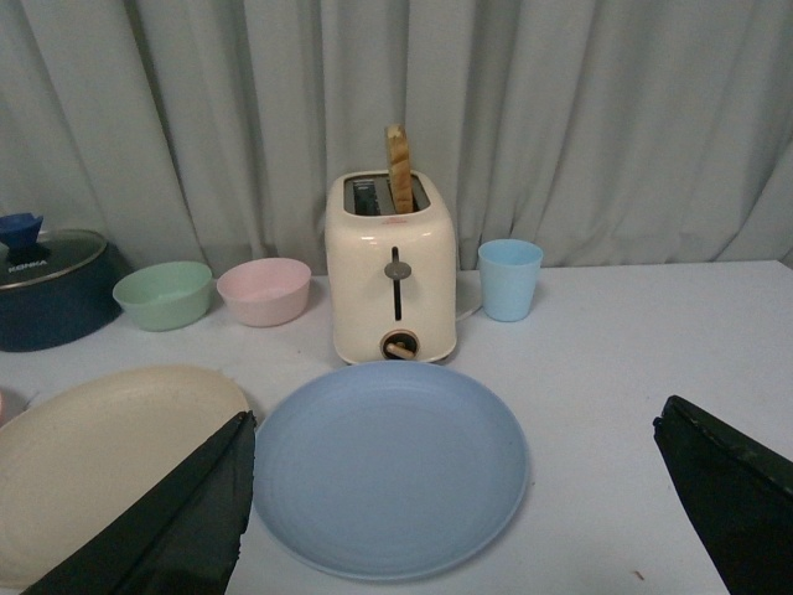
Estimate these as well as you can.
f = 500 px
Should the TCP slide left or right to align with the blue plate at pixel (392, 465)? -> left
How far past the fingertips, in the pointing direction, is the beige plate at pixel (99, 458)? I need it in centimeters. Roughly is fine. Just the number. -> 23
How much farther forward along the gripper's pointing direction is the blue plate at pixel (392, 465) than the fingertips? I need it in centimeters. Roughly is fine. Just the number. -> 22
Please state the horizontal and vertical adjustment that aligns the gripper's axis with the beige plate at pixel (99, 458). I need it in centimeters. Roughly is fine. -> left by 27; down by 27
